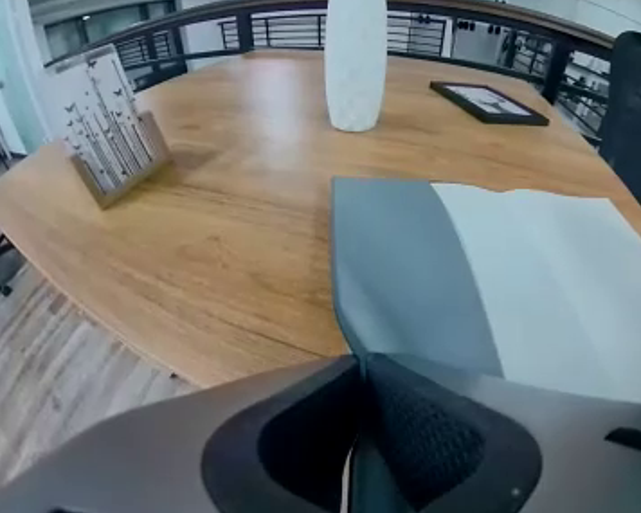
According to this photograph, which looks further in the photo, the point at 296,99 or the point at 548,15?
the point at 548,15

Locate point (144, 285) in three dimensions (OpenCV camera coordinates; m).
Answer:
(-0.127, 0.023, 0.185)

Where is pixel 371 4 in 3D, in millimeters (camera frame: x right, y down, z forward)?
(47, -269, 217)

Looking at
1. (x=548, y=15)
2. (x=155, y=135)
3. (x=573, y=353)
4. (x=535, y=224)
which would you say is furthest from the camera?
(x=548, y=15)

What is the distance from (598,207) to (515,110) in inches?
11.81

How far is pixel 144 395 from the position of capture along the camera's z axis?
14.1 centimetres

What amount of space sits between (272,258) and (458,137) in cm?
29.9

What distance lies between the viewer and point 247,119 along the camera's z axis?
0.375 meters

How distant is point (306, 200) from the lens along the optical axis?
238mm

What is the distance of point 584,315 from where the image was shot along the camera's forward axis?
0.437 ft

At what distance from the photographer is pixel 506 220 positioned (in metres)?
0.195

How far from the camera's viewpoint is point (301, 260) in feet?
0.635

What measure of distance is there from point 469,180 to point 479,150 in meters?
0.087

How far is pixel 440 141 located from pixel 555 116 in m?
0.388

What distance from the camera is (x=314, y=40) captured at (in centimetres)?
519.4

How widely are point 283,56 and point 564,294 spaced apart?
3.180 feet

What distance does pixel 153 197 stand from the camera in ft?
0.843

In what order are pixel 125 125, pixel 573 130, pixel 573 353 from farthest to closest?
pixel 573 130 > pixel 125 125 > pixel 573 353

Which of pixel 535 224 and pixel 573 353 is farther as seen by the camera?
pixel 535 224

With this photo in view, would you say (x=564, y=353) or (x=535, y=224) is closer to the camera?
(x=564, y=353)

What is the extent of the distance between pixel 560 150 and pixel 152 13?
23.416ft

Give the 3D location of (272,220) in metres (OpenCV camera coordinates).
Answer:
(-0.039, -0.029, 0.222)

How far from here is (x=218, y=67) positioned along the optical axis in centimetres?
70.2
